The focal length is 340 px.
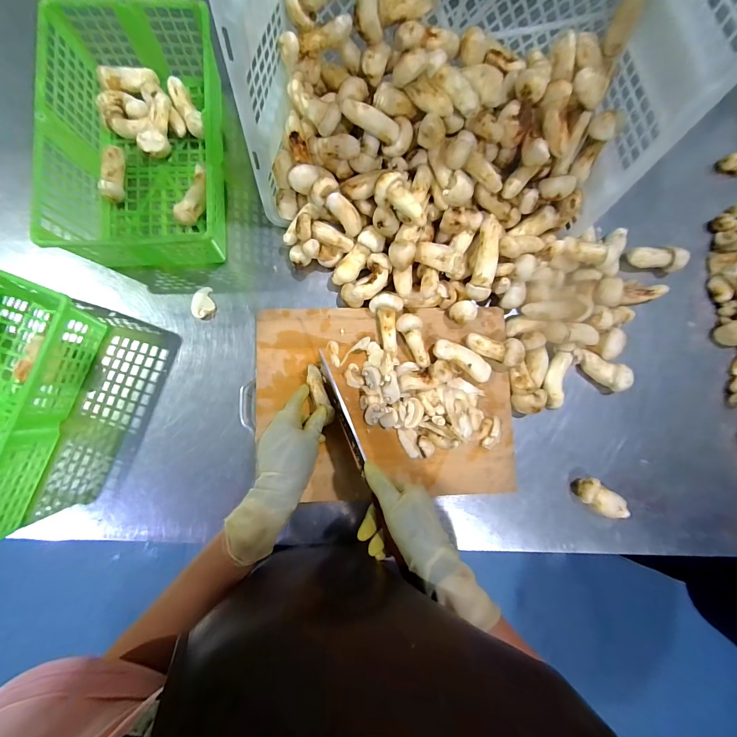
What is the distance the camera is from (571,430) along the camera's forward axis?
54.4 centimetres

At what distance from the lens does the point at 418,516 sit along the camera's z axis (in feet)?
1.16

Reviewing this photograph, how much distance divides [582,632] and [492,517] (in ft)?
3.90

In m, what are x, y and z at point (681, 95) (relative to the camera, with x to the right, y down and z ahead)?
(0.327, -0.285, 0.369)

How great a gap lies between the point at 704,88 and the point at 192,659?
644 millimetres

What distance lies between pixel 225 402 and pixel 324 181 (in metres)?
0.33

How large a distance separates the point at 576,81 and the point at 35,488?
0.88 m

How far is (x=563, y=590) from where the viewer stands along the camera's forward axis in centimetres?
125.2

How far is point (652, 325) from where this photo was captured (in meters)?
0.59

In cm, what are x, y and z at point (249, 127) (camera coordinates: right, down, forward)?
(-13.8, -27.8, 39.6)

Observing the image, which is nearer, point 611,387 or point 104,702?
point 104,702

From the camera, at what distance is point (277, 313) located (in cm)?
50.2

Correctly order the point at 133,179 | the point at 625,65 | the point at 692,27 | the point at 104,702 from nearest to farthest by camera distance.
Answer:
the point at 104,702 < the point at 692,27 < the point at 625,65 < the point at 133,179

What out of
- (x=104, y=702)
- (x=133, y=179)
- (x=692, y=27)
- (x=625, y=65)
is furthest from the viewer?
(x=133, y=179)

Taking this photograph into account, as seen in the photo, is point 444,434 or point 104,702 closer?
point 104,702

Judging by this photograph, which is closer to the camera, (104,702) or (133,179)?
(104,702)

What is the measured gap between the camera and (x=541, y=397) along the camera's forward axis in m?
0.50

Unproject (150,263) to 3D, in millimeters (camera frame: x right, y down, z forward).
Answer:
(-329, -157, 507)

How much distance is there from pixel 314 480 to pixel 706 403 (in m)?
0.67

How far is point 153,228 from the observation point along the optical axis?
0.52 m

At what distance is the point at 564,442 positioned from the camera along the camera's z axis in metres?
0.54

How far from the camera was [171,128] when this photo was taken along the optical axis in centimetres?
52.0

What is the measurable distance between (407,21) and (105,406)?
0.62 metres
